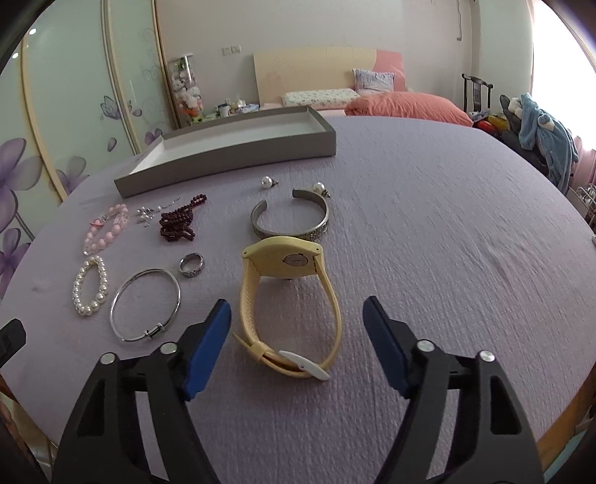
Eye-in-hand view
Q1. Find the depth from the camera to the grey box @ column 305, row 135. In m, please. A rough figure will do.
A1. About 0.26 m.

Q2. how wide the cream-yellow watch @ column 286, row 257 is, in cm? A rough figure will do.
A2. About 5 cm.

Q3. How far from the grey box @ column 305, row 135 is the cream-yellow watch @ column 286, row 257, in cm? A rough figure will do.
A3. About 19 cm.

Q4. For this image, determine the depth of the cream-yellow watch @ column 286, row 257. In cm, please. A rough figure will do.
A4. About 13 cm.

